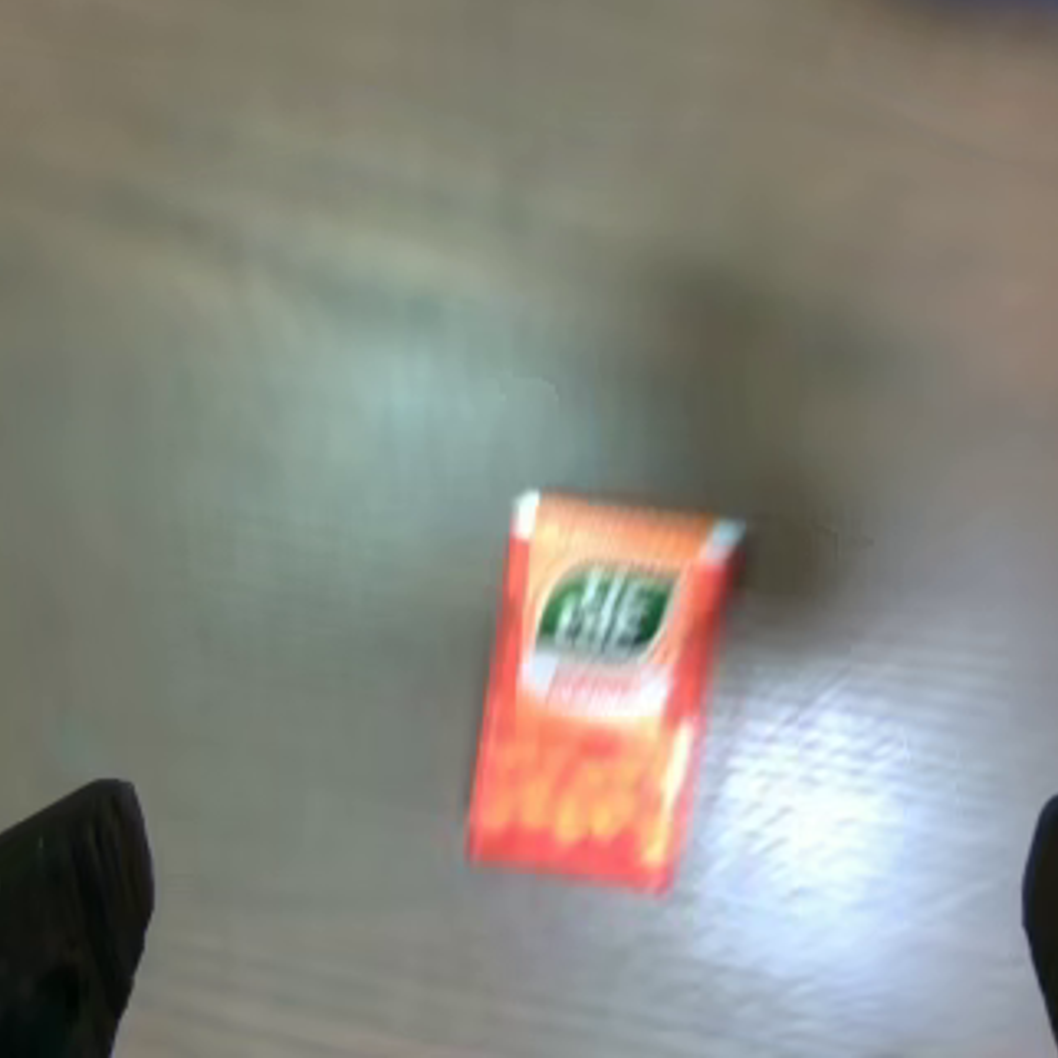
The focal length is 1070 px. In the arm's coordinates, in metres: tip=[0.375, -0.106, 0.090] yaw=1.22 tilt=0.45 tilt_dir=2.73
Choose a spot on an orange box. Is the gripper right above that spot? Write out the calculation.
Orange box: at (602, 691)
Going straight down, the gripper lands at: (585, 669)
Offset right in the picture ≈ 0.004 m
Offset up in the picture ≈ -0.004 m
Picture right, in the arm's axes = (cos(yaw), sin(yaw)) = (cos(1.22), sin(1.22)) = (0.344, 0.939)
Picture up, in the arm's axes = (-sin(yaw), cos(yaw)) = (-0.939, 0.344)
Move = offset right × picture right + offset up × picture up = 0.004 × (0.344, 0.939) + (-0.004) × (-0.939, 0.344) = (0.005, 0.002) m
Target = tip + move = (0.375, -0.106) + (0.005, 0.002) = (0.380, -0.104) m
Length of the move = √(0.005² + 0.002²) = 0.005 m
Lined up (within 0.02 m)? 0.005 < 0.02, so yes
